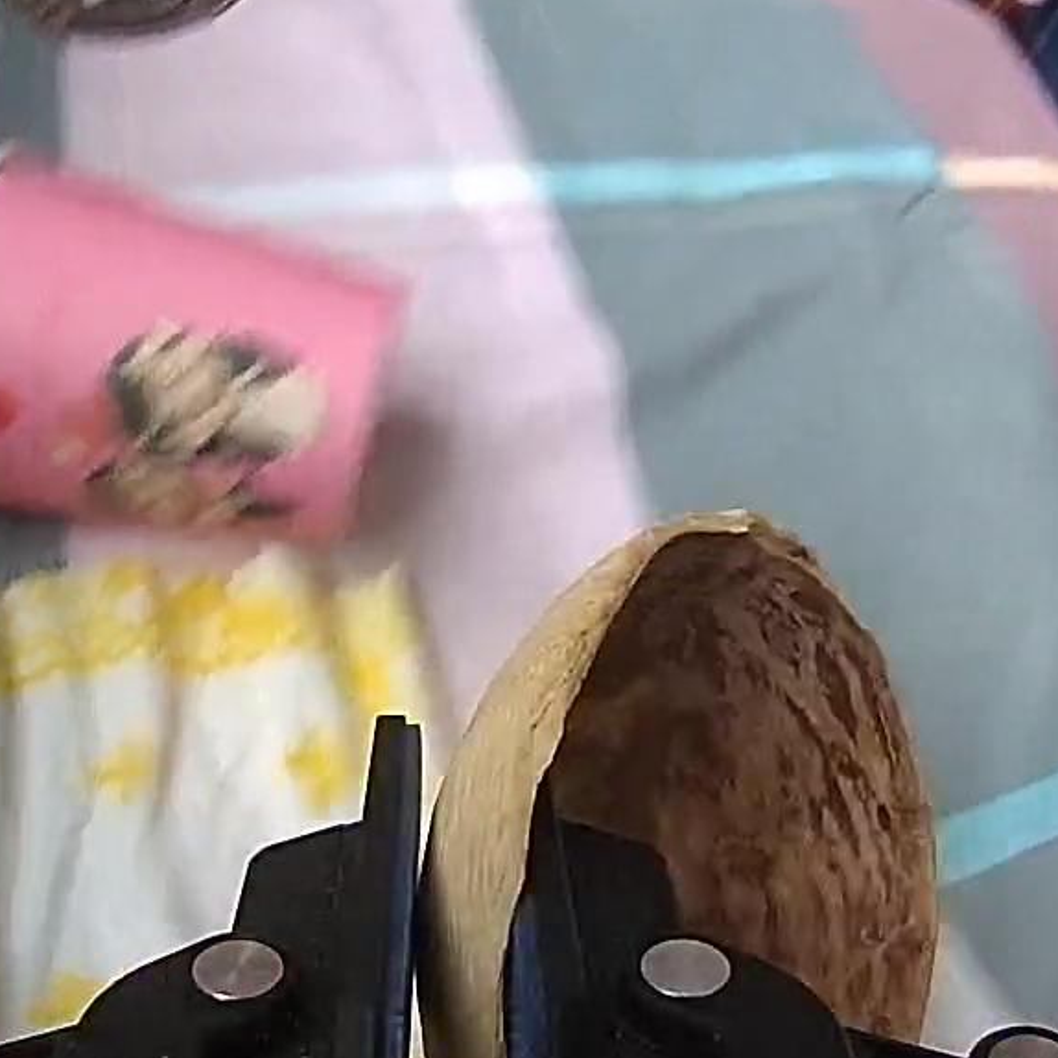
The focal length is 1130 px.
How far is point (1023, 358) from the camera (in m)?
0.323
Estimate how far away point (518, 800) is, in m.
0.095
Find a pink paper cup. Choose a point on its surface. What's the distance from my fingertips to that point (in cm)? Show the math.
Where the fingertips would meet: at (445, 767), depth ≈ 13.1 cm
Pink paper cup: at (93, 358), depth ≈ 19.4 cm
Ahead = object depth − fingertip depth = 19.4 − 13.1 = 6.3 cm
Right of the fingertips ≈ -6.3 cm
Down from the fingertips ≈ -5.5 cm
Distance = √(ahead² + right² + down²) = √(6.3² + (-6.3)² + (-5.5)²) = 10.5 cm
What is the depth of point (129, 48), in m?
0.325
